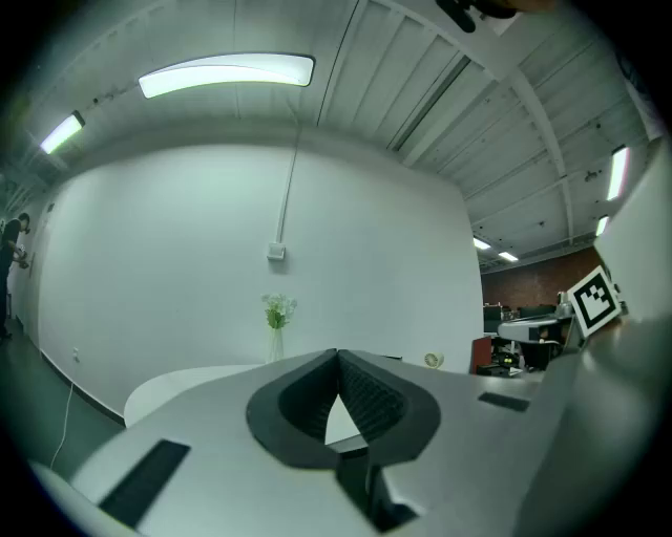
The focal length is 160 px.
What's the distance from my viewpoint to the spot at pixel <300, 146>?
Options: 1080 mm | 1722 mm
1080 mm
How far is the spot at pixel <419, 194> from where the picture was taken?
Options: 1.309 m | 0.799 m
1.309 m
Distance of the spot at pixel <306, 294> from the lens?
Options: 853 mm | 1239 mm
853 mm
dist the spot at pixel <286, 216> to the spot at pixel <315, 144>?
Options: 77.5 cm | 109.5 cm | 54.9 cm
77.5 cm
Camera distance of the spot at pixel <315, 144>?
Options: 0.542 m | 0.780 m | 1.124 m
1.124 m
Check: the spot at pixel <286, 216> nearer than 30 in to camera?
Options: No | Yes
No
